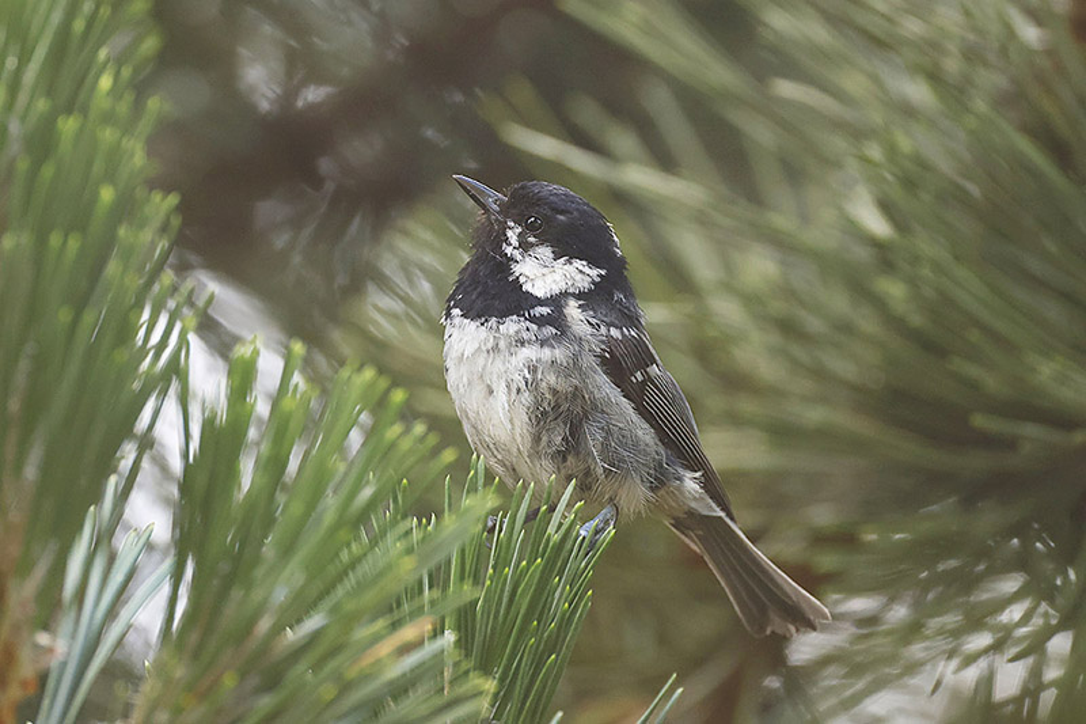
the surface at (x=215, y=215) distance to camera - 34.6 centimetres
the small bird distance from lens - 31.7 centimetres
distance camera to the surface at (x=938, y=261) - 24.9 centimetres
